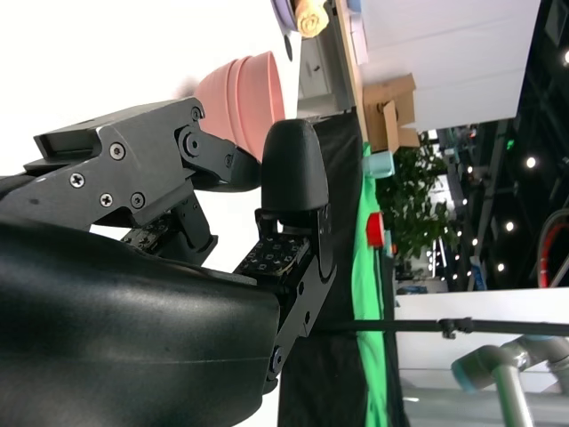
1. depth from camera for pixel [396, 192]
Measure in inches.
Depth: 138.4 in.
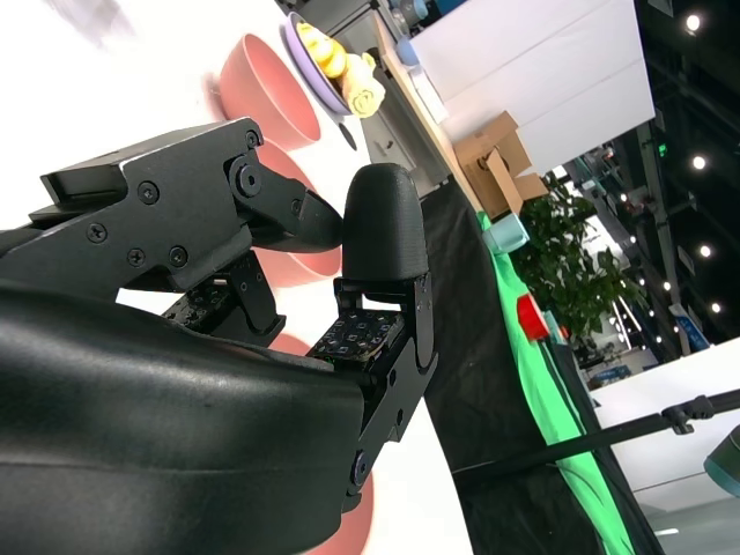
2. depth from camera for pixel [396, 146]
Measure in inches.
Depth: 75.3 in.
